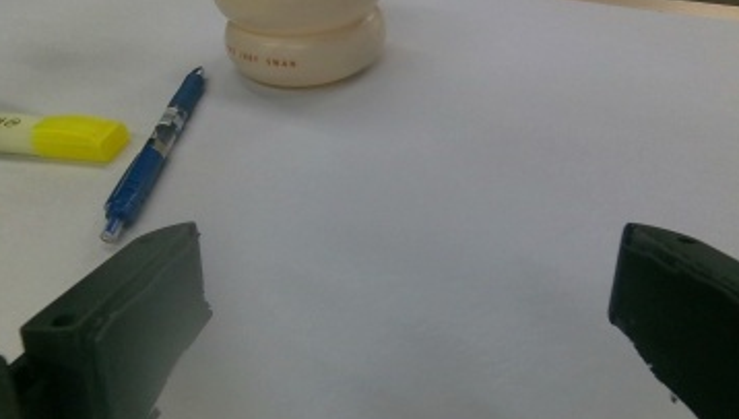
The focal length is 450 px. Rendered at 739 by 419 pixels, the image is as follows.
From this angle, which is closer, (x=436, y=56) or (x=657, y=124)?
(x=657, y=124)

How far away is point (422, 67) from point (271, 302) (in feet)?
0.619

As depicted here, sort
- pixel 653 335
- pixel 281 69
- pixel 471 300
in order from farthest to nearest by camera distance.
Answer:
pixel 281 69 > pixel 471 300 > pixel 653 335

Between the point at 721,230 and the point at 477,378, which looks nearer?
the point at 477,378

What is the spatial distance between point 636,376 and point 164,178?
0.203m

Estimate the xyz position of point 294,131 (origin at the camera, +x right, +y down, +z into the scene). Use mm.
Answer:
(-40, -41, 236)

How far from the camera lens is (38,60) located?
0.314 meters

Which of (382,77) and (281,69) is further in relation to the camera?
(382,77)

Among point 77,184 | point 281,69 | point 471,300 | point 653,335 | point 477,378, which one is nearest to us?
point 653,335

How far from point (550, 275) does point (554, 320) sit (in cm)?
1.9

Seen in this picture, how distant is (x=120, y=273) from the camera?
2.72 inches

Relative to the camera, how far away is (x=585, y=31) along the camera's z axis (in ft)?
1.022

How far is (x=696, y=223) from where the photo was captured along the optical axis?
0.177 metres

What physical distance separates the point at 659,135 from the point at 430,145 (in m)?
0.113

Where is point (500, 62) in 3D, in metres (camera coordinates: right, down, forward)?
(0.082, -0.092, 0.282)

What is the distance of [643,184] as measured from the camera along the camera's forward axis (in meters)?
0.196

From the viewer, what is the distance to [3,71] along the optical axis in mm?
305

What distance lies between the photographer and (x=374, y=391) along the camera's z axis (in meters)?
0.133

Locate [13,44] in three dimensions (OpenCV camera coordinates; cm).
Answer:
(-27.3, -12.7, 33.8)

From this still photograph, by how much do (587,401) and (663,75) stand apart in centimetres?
22.0

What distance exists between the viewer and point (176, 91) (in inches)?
10.72

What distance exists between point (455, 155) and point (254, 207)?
0.096 m

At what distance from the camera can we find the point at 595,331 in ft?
0.475
